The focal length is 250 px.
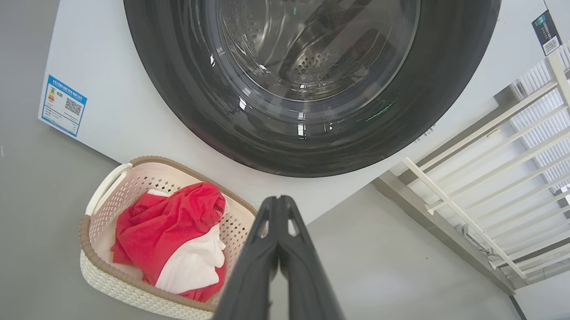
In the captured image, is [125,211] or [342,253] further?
[342,253]

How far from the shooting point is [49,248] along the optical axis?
37.0cm

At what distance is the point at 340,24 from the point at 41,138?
56.9 cm

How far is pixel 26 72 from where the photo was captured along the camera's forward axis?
486 mm

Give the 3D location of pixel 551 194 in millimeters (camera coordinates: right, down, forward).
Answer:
(1816, 228, 1592)

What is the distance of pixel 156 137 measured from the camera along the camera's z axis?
494mm

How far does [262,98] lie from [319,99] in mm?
105

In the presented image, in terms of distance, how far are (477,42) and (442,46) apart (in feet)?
0.143

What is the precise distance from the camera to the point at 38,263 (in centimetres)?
34.9

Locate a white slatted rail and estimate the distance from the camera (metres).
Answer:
(525, 176), 1.565 metres

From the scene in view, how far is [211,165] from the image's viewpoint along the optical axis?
53.4 cm

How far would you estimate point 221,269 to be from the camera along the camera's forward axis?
1.721 ft

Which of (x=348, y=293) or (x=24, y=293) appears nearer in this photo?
(x=24, y=293)

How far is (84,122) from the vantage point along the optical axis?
0.475 m

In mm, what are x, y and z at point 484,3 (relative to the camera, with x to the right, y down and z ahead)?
(245, -193, 303)

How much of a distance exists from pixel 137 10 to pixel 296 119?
0.952 ft

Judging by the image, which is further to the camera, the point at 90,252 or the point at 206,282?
the point at 206,282

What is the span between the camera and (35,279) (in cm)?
33.6
